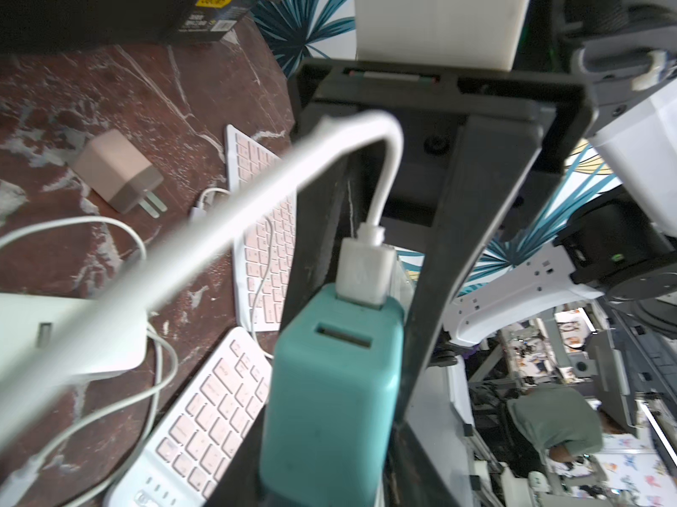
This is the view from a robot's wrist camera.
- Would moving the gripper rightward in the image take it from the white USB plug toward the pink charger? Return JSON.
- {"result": "no"}
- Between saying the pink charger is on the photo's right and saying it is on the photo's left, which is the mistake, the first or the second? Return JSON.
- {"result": "the first"}
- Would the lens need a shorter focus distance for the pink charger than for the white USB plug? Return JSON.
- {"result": "no"}
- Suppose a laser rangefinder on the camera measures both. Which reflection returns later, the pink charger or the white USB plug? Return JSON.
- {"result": "the pink charger"}
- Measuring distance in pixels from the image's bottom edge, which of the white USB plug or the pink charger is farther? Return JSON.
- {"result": "the pink charger"}
